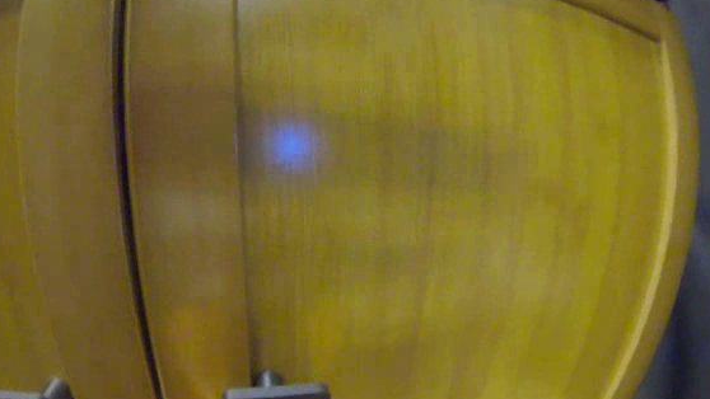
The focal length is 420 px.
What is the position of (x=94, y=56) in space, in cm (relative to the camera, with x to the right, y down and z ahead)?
(-6.6, -4.7, 8.7)

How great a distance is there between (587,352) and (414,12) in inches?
7.61

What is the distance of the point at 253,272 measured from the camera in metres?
0.120

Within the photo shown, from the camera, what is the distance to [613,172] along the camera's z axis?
15.5 centimetres

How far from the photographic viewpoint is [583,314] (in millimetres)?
167

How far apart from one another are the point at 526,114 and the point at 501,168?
0.082 feet

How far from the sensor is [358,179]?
0.408 feet

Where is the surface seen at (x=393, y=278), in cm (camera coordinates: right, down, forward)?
(1.4, 3.0, 13.4)

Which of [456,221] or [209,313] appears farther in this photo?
[456,221]

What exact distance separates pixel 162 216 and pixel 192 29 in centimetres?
6.0

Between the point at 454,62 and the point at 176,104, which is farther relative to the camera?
the point at 454,62

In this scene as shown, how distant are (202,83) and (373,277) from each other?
8.6 cm

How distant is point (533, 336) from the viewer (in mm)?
160

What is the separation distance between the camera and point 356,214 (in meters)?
0.126

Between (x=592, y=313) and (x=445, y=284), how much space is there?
0.093 meters

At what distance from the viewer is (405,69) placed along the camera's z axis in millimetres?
122

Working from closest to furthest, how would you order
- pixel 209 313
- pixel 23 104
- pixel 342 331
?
pixel 23 104 → pixel 209 313 → pixel 342 331

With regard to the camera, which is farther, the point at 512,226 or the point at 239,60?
the point at 512,226

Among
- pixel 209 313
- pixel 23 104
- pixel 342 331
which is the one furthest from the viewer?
pixel 342 331

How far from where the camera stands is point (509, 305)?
151 mm

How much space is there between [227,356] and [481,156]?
11.2cm

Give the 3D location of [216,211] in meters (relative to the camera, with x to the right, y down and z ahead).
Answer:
(-0.038, 0.003, 0.107)

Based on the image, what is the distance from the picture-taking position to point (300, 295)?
0.126m
